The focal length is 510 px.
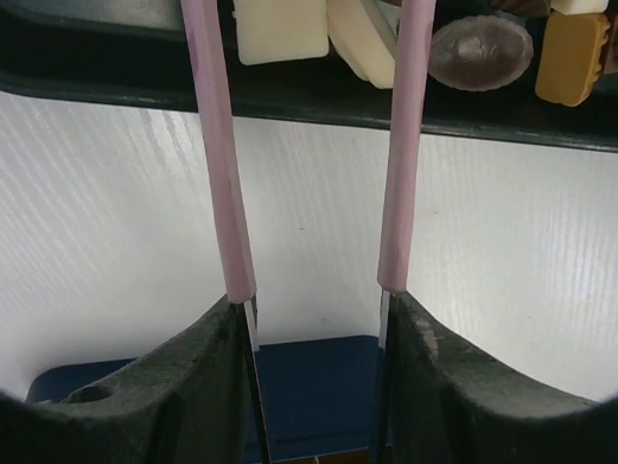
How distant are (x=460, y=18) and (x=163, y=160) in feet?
0.38

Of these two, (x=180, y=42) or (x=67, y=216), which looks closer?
(x=180, y=42)

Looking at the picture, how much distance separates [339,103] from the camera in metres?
0.16

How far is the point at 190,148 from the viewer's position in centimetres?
18.9

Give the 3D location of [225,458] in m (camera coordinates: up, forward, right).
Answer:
(-0.042, 0.096, -0.015)

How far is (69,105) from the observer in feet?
0.57

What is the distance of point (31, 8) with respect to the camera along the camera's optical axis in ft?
0.51

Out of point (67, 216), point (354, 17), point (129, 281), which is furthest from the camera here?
point (129, 281)

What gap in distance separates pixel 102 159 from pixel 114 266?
50mm

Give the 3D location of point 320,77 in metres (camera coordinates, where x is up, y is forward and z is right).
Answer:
(0.050, 0.166, 0.004)

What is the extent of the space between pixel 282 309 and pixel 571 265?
5.80 inches

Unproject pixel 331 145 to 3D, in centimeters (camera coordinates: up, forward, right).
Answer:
(3.3, 19.5, 0.9)

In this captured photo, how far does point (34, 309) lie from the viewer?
22.3 cm

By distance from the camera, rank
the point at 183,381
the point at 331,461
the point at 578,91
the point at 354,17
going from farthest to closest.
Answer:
the point at 331,461
the point at 578,91
the point at 354,17
the point at 183,381

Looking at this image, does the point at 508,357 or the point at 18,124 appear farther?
the point at 508,357

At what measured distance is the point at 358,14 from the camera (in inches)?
5.77

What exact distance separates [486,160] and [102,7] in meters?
0.15

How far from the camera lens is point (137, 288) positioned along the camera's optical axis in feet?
0.73

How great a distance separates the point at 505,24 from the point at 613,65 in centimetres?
4.8

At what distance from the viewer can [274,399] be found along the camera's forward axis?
0.23 metres

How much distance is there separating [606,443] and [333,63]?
0.15m

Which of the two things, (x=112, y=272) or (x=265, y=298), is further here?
(x=265, y=298)

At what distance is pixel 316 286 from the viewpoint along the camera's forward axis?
0.783 feet
